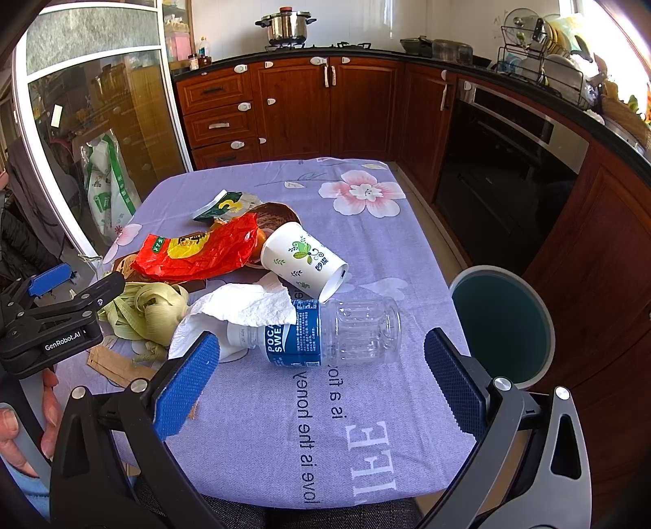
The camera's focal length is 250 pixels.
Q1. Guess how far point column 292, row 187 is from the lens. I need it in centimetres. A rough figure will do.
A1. 47

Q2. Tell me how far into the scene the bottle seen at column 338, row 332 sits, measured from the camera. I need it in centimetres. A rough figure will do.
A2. 20

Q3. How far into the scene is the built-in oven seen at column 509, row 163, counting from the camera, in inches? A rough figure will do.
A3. 21

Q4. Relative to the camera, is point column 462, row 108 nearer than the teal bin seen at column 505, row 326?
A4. No

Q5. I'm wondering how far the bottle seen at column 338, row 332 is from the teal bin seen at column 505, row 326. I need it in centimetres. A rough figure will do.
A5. 42

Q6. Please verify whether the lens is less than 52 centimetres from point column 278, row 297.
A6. Yes

